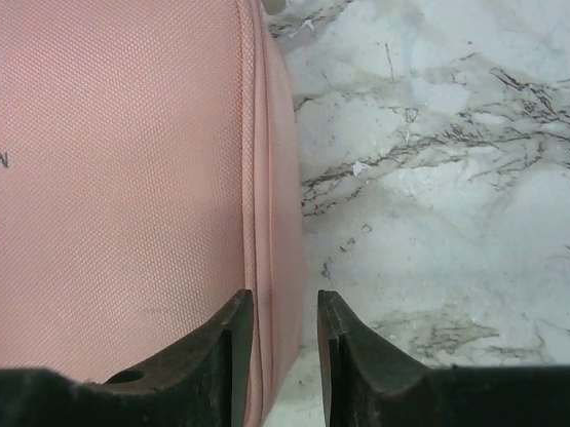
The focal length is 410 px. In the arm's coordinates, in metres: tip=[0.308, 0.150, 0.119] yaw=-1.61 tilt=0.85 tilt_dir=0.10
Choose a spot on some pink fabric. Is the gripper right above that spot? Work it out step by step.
Pink fabric: at (143, 200)
Where the gripper would land: (316, 270)
Error right in the picture ≈ -0.056 m
Error up in the picture ≈ 0.037 m
Picture right, in the arm's axes = (cos(yaw), sin(yaw)) = (cos(-1.61), sin(-1.61)) = (-0.039, -0.999)
Picture up, in the arm's axes = (-sin(yaw), cos(yaw)) = (0.999, -0.039)
Move = error right · picture right + error up · picture up = -0.056 · (-0.039, -0.999) + 0.037 · (0.999, -0.039) = (0.039, 0.055) m
Goal = tip + move = (0.308, 0.150) + (0.039, 0.055) = (0.347, 0.205) m
Length of the move = √(0.039² + 0.055²) = 0.067 m
Lined up (within 0.02 m)? 0.067 ≥ 0.02, so no
